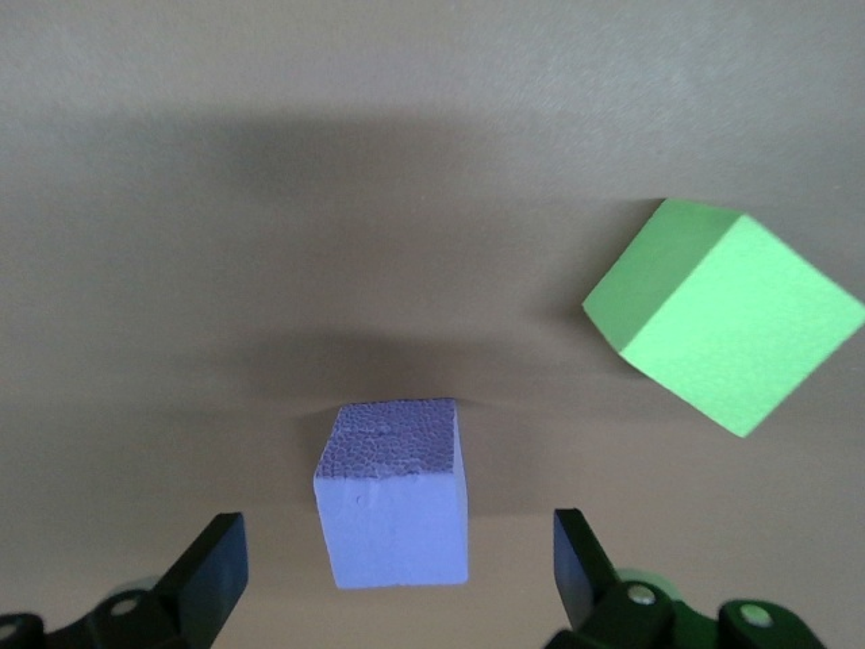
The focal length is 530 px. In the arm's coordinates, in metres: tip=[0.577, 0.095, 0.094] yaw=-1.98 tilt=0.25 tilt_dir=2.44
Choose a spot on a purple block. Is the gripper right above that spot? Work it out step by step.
Purple block: at (395, 494)
Spot straight below the gripper: (426, 378)
Offset right in the picture ≈ -0.008 m
Offset up in the picture ≈ -0.022 m
Picture right, in the arm's axes = (cos(yaw), sin(yaw)) = (cos(-1.98), sin(-1.98)) = (-0.398, -0.917)
Picture up, in the arm's axes = (-sin(yaw), cos(yaw)) = (0.917, -0.398)
Move = offset right × picture right + offset up × picture up = -0.008 × (-0.398, -0.917) + (-0.022) × (0.917, -0.398) = (-0.017, 0.016) m
New position = tip + move = (0.577, 0.095) + (-0.017, 0.016) = (0.560, 0.111) m
Distance to move = √((-0.017)² + 0.016²) = 0.023 m
Lined up (within 0.02 m)? 0.023 ≥ 0.02, so no
